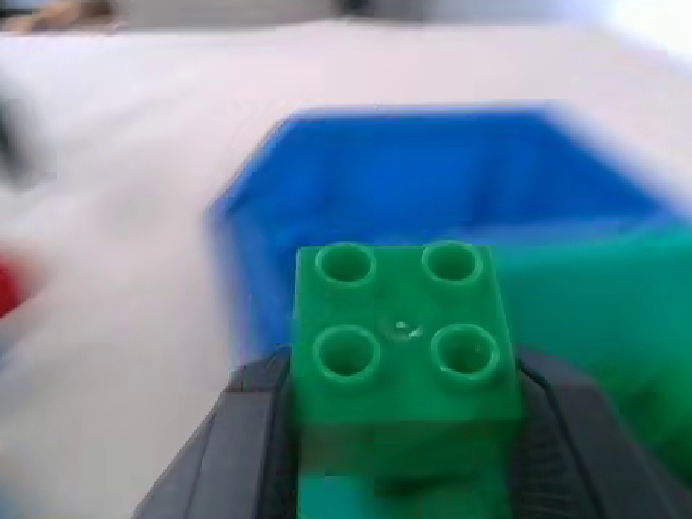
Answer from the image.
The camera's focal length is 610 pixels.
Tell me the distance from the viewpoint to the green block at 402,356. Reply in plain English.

85 millimeters.

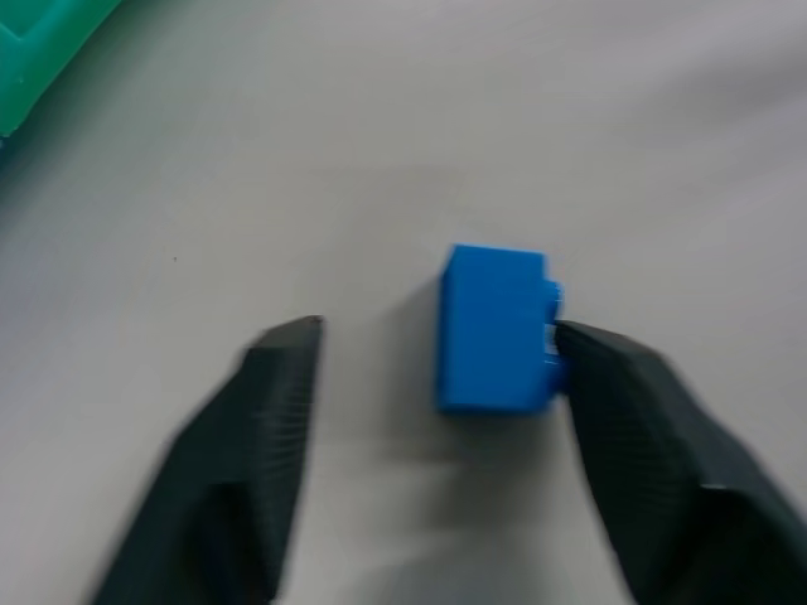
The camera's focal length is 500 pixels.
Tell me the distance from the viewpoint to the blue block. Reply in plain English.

99 millimeters.

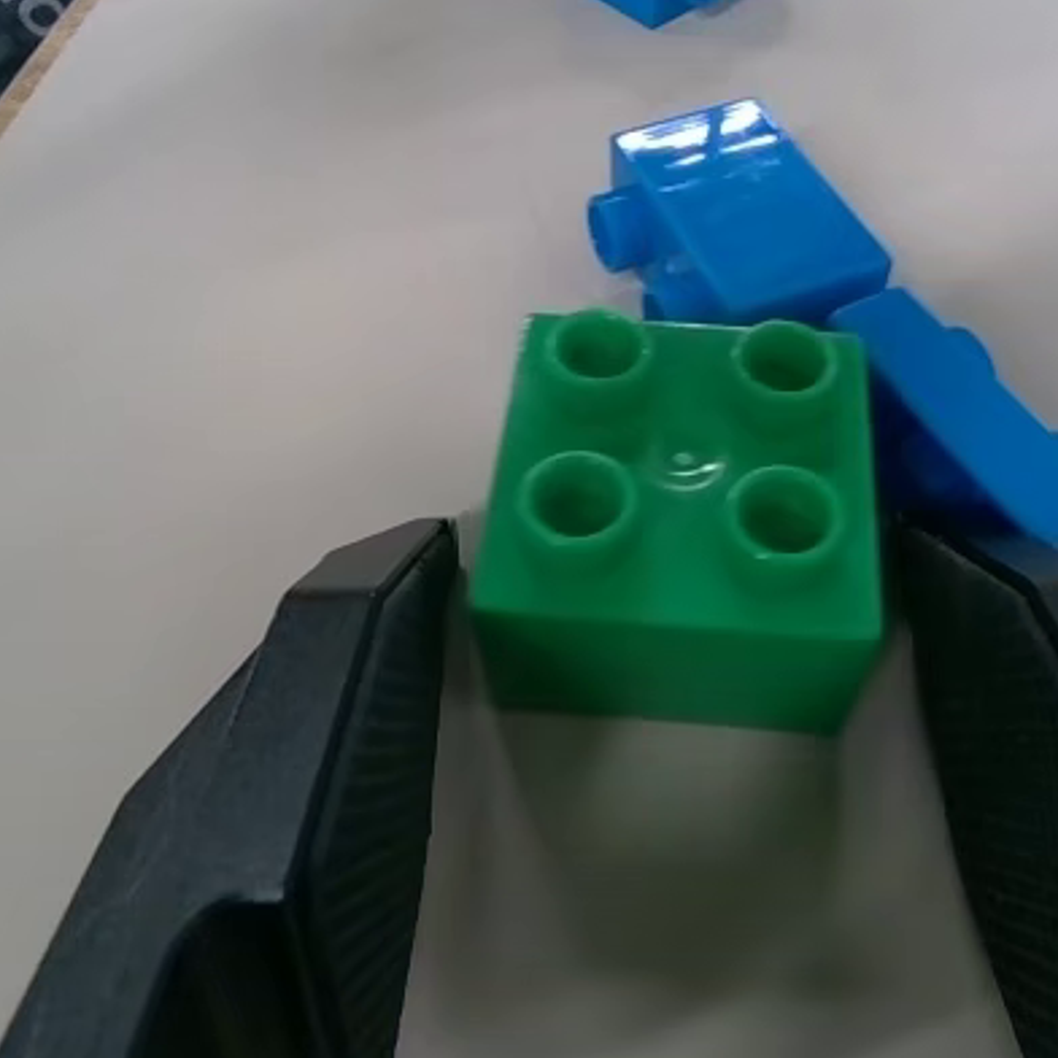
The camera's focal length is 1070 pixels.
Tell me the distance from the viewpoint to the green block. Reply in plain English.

83 millimeters.

